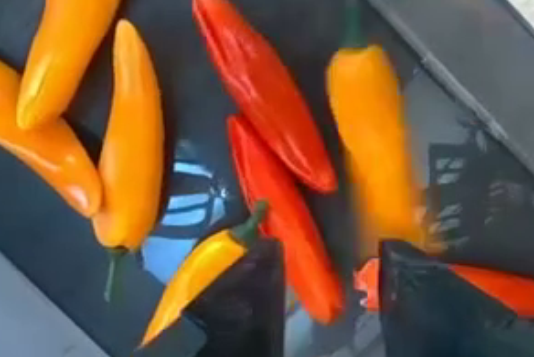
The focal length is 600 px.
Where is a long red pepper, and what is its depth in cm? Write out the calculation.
Position in the image: (256, 77)
Endpoints: (237, 106), (287, 72)
Size in the image = √((287 - 237)² + (106 - 72)²) = 60 px
True size ≈ 1.5 cm
Depth = focal length · true size / size in the image = 600 · 1.5 / 60 = 15.0 cm
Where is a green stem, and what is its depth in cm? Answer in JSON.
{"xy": [355, 35], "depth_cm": 15.3}
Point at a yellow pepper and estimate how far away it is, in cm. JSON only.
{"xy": [216, 253], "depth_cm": 15.1}
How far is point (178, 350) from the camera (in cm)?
6.4
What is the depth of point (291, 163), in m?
0.150
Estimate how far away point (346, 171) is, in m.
0.157
